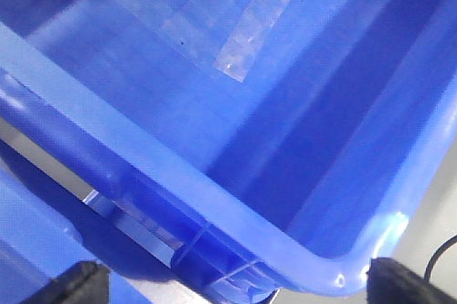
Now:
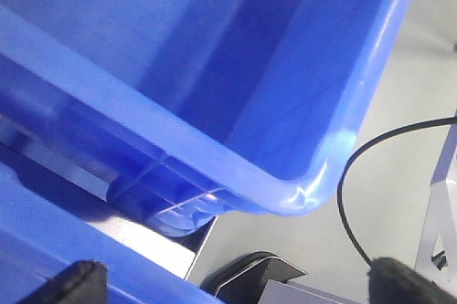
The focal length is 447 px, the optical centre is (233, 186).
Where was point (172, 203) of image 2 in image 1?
[223, 272]
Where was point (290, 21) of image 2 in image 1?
[369, 109]
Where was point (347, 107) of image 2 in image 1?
[400, 189]
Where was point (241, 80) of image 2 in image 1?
[314, 162]
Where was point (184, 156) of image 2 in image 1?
[221, 223]
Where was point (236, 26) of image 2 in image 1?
[313, 111]
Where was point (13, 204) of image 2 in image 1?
[60, 252]
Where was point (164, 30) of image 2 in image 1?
[244, 114]
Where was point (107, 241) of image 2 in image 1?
[136, 296]
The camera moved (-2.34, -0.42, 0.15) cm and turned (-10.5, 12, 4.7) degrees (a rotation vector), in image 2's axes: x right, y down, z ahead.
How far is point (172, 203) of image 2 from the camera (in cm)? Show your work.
Match in image 1: (223, 272)
Lens distortion: small
Without the rotation = (223, 272) rotated by (10.5, -12, -4.7) degrees = (132, 194)
Disparity in x = 132 - 172 = -40 px
Pixels from centre = 132 - 233 = -101 px
Depth = (focal length · move right - pixels from centre · move ahead) / disparity = (447 · (-2.34) - (-101) · 0.15) / (-40) = (-1045.98 - (-15.15)) / (-40) = -1030.83 / (-40) = 25.8 cm
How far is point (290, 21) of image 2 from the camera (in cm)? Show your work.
Match in image 1: (369, 109)
Lens distortion: small
Without the rotation = (369, 109) rotated by (10.5, -12, -4.7) degrees = (266, 18)
Disparity in x = 266 - 290 = -24 px
Pixels from centre = 266 - 233 = 33 px
Depth = (focal length · move right - pixels from centre · move ahead) / disparity = (447 · (-2.34) - 33 · 0.15) / (-24) = (-1045.98 - 4.95) / (-24) = -1050.93 / (-24) = 43.8 cm
